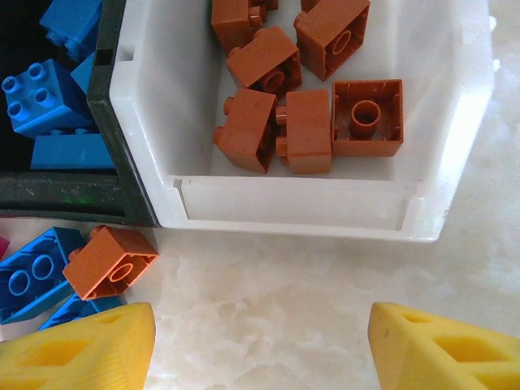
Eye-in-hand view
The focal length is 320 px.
If the robot picked up the small blue plastic brick at pixel (33,282), which horizontal direction would it need to carry it to reach the small orange-brown plastic brick at pixel (331,30)?
Right
As seen in the picture, which way should the gripper move horizontally to make room between itself and the orange lego at pixel (304,149)?
Left
Hey, in this wrist-cam shot, is the orange lego at pixel (304,149) down or up from the small blue plastic brick at pixel (33,282)?
Up
Would a 20 cm advance along the gripper axis move the fingertips beyond the level of the small orange-brown plastic brick at pixel (331,30)?
Yes
The orange lego at pixel (304,149) remains still. In the picture, must the small orange-brown plastic brick at pixel (331,30) travel down or up to get to it?
Down
Would the fingertips end up short of the small blue plastic brick at pixel (33,282) if the gripper moved forward exactly 10 cm?
No
